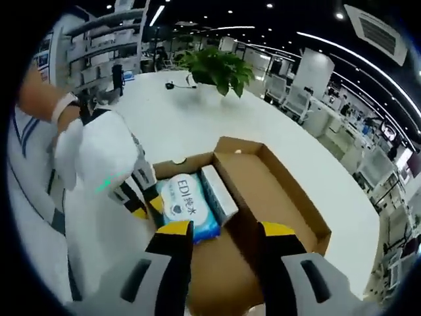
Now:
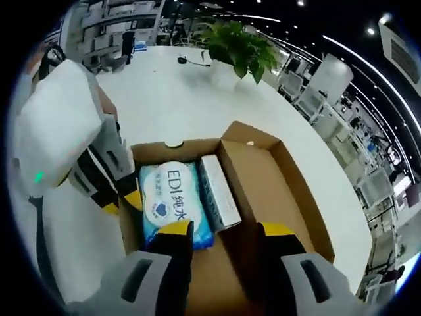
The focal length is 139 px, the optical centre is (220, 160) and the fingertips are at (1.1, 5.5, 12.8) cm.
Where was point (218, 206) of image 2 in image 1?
[220, 202]
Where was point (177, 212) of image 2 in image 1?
[189, 209]
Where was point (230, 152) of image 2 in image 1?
[223, 161]
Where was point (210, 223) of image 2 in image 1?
[216, 216]
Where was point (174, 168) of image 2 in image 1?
[182, 179]
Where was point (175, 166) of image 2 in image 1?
[182, 177]
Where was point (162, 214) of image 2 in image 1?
[178, 212]
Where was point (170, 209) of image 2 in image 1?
[183, 207]
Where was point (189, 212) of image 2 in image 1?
[198, 208]
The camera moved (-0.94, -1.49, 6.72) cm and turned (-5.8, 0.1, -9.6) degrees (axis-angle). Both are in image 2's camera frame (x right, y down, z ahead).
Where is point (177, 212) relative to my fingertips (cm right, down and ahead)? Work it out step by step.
In image 1: (189, 209)
Lens distortion: small
With the camera's turn undone = (189, 209) rotated by (5.8, -0.1, 9.6) degrees = (183, 188)
Parallax in y = 188 − 212 = -24 px
Pixels from centre = 188 − 160 = 28 px
Depth = (focal length × move down − pixels from centre × move ahead) / parallax = (139 × (-1.49) − 28 × 6.72) / (-24) = (-207.11 − 188.16) / (-24) = -395.27 / (-24) = 16.5 cm
Right of the camera ≈ -5.5 cm
Down from the camera ≈ 6.8 cm
Offset = (right, down, depth) − fingertips = (-5.5, 6.8, 16.5) − (1.1, 5.5, 12.8) = (-6.6, 1.3, 3.7) cm
If I closed now, would that point be between the fingertips? no
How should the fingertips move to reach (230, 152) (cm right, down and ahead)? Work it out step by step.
In image 1: (223, 161)
Lens distortion: small
With the camera's turn undone = (223, 161) rotated by (5.8, -0.1, 9.6) degrees = (224, 147)
Parallax in x = 224 − 230 = -6 px, too small to triangulate
Estimated depth ≈ 21.8 cm
Right of the camera = (x − centre x) × depth / focal length = (230 − 220) × 21.8 / 139 = 1.6 cm
Down from the camera = (y − centre y) × depth / focal length = (152 − 160) × 21.8 / 139 = -1.3 cm
Offset = (right, down, depth) − fingertips = (1.6, -1.3, 21.8) − (1.1, 5.5, 12.8) = (0.5, -6.8, 9.0) cm
If I closed now, would that point be between the fingertips? no
